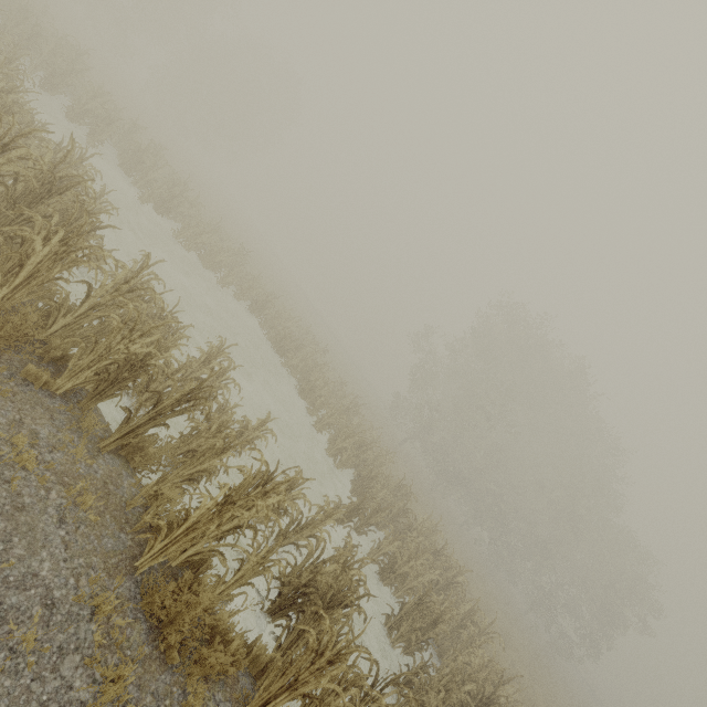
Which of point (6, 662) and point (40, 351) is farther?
point (40, 351)

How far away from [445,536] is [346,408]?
13428 millimetres

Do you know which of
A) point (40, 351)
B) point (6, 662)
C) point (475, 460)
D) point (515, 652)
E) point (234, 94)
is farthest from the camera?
point (234, 94)

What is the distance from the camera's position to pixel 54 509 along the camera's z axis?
12.6 ft

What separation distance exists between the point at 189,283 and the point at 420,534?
13.8m

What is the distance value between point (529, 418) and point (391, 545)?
78.3 feet

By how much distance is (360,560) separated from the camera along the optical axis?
7133mm

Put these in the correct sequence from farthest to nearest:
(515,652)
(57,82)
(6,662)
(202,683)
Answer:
(515,652) > (57,82) > (202,683) > (6,662)

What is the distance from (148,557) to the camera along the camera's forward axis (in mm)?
4219

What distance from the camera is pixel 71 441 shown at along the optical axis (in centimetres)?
453

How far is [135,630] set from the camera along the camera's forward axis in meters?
3.77

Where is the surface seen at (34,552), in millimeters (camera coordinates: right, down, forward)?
(-3101, 1940, 3439)

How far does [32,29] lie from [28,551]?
18.9 metres

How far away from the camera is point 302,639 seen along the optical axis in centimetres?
555

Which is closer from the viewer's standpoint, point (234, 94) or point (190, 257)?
point (190, 257)

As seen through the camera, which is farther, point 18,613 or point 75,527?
point 75,527

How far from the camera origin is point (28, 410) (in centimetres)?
433

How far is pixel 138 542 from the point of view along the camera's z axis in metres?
4.46

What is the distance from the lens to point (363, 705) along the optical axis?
5.36m

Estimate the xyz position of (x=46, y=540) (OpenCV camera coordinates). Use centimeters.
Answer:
(-312, 190, 360)

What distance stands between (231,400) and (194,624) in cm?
791
